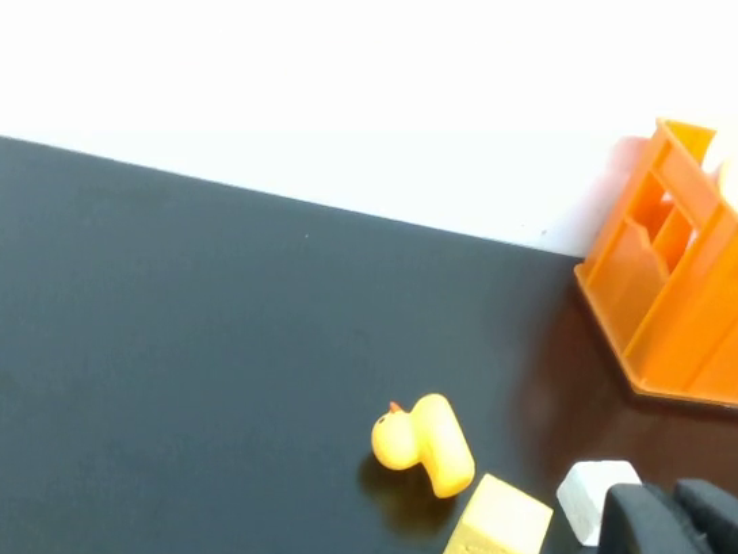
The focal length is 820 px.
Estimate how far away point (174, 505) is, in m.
0.379
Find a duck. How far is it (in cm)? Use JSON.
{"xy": [423, 442], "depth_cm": 41.2}
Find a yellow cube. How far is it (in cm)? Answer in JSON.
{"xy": [498, 535], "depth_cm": 36.9}
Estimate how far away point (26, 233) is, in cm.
50.4
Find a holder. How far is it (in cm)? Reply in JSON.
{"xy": [691, 312], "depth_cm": 49.7}
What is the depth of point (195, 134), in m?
0.583
